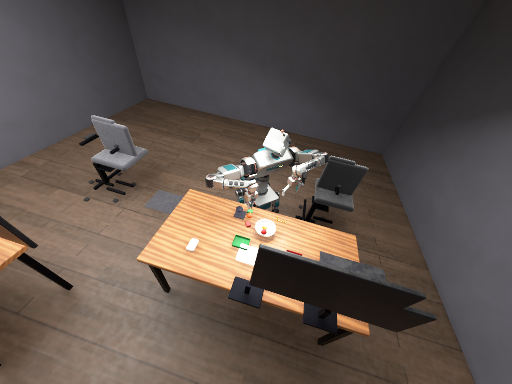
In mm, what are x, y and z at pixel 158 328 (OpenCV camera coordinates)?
(-861, 1205, 1700)

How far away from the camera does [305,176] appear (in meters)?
2.42

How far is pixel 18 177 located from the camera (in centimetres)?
269.0

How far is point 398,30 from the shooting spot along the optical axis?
3.10 m

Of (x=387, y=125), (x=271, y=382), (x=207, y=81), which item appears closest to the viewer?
(x=271, y=382)

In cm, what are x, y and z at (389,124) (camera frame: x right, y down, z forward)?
(279.0, -141.1, 402.3)

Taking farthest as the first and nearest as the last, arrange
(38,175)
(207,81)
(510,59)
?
(207,81), (38,175), (510,59)

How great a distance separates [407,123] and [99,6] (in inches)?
239.63

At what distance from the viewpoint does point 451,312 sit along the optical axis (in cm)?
205.5

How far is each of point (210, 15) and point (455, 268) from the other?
533.7 cm

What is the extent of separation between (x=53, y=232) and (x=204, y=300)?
1925 millimetres

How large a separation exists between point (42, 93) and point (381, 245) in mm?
5512

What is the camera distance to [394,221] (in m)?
2.98

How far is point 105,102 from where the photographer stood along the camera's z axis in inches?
156.68

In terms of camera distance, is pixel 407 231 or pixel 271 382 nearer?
pixel 271 382

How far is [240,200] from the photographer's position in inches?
92.98

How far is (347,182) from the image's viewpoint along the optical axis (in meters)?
2.34

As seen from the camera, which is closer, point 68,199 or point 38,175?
point 68,199

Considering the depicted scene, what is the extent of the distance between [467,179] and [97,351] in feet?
13.46

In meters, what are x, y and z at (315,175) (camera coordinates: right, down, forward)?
(1.104, -0.306, 3.573)

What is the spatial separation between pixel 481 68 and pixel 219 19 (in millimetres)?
4092

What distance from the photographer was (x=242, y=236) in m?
1.58

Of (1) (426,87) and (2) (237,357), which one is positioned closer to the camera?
(2) (237,357)
